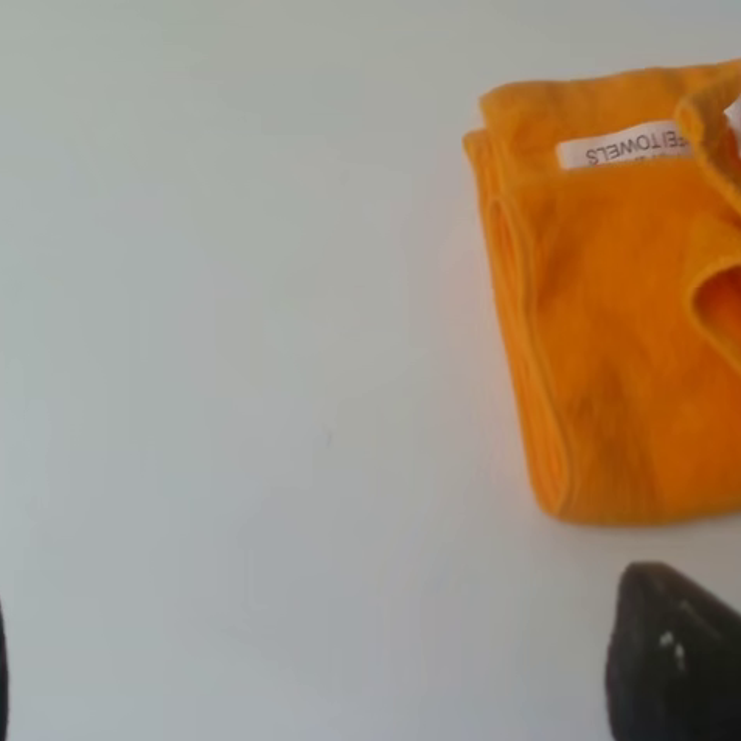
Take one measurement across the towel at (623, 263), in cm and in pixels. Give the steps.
Actual span ≈ 20.0 cm
Opposite edges: (604, 78), (652, 523)
Span in the image = √((652 − 604)² + (523 − 78)²) = 448 px
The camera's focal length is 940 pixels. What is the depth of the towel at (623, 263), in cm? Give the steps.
Distance from the camera = focal length × actual span / span in the image = 940 × 20.0 / 448 = 42.0 cm
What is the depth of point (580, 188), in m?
0.399
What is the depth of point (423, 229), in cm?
43.0
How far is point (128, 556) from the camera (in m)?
0.383
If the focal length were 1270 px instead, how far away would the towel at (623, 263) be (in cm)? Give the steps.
Distance from the camera = focal length × actual span / span in the image = 1270 × 20.0 / 448 = 56.7 cm
